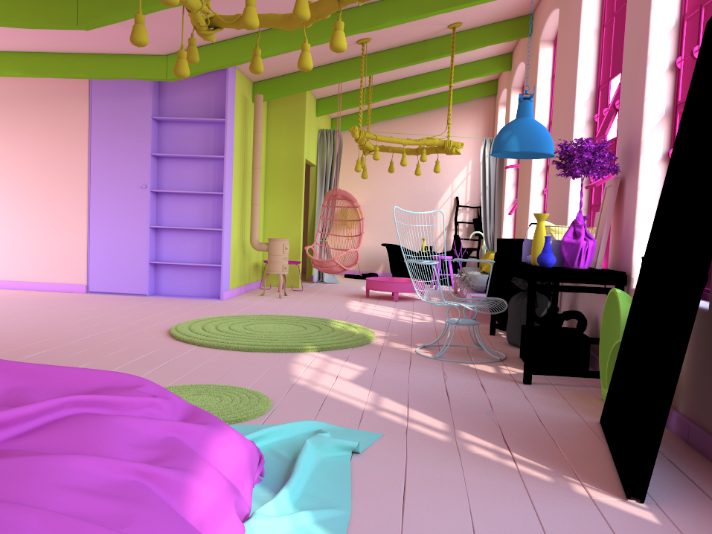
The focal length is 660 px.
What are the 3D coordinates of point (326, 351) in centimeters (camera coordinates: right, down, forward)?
(-24, 70, 546)

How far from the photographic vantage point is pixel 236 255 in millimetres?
9216

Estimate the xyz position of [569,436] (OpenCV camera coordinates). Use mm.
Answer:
(1110, 884, 3407)

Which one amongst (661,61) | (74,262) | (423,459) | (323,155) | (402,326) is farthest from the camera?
(323,155)

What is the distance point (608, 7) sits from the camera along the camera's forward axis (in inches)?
244

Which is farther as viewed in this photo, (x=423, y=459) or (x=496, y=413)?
(x=496, y=413)

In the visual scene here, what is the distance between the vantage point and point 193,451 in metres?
2.23

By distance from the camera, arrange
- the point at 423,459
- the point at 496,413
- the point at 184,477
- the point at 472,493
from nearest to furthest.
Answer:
the point at 184,477 → the point at 472,493 → the point at 423,459 → the point at 496,413

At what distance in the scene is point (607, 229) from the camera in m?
4.77

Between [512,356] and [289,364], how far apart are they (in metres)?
1.96

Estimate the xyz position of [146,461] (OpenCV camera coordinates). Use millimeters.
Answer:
(-643, 596, 2021)

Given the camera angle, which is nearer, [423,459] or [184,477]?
[184,477]

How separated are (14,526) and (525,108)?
4.89 m

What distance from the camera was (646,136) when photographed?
4.45m

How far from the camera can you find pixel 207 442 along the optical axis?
2.38 m

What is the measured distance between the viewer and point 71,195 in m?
8.76

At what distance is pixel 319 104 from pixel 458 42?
10.1 feet

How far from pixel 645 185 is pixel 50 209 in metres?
7.41

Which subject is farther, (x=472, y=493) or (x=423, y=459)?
(x=423, y=459)

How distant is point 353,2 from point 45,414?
2.75 meters

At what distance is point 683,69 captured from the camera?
4.33 metres

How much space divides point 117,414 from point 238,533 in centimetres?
61

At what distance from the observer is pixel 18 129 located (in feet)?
28.8
